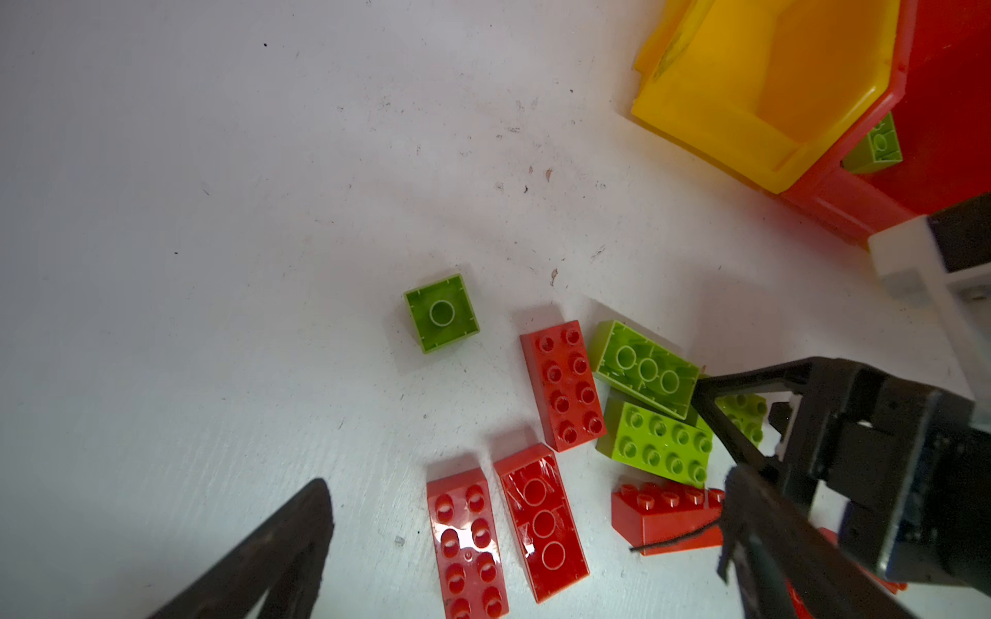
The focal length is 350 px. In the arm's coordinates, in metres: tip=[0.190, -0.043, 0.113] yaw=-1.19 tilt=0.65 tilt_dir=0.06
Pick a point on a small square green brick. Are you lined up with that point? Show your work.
Small square green brick: pixel (648, 441)
Spot straight below the gripper: (450, 427)
Error right in the picture ≈ 0.115 m
Error up in the picture ≈ -0.009 m
Picture right, in the arm's axes = (cos(yaw), sin(yaw)) = (cos(-1.19), sin(-1.19)) = (0.372, -0.928)
Picture up, in the arm's axes = (-sin(yaw), cos(yaw)) = (0.928, 0.372)
Move = error right · picture right + error up · picture up = 0.115 · (0.372, -0.928) + (-0.009) · (0.928, 0.372) = (0.034, -0.110) m
Target = tip + move = (0.190, -0.043) + (0.034, -0.110) = (0.224, -0.153) m
Length of the move = √(0.034² + (-0.110)²) = 0.115 m
Lined up (within 0.02 m)? 0.115 ≥ 0.02, so no
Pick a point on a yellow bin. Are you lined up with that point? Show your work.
Yellow bin: pixel (765, 74)
Spot straight below the gripper: (450, 427)
Error right in the picture ≈ 0.248 m
Error up in the picture ≈ 0.249 m
Picture right, in the arm's axes = (cos(yaw), sin(yaw)) = (cos(-1.19), sin(-1.19)) = (0.372, -0.928)
Picture up, in the arm's axes = (-sin(yaw), cos(yaw)) = (0.928, 0.372)
Move = error right · picture right + error up · picture up = 0.248 · (0.372, -0.928) + 0.249 · (0.928, 0.372) = (0.323, -0.138) m
Target = tip + move = (0.190, -0.043) + (0.323, -0.138) = (0.513, -0.181) m
Length of the move = √(0.323² + (-0.138)²) = 0.351 m
Lined up (within 0.02 m)? 0.351 ≥ 0.02, so no
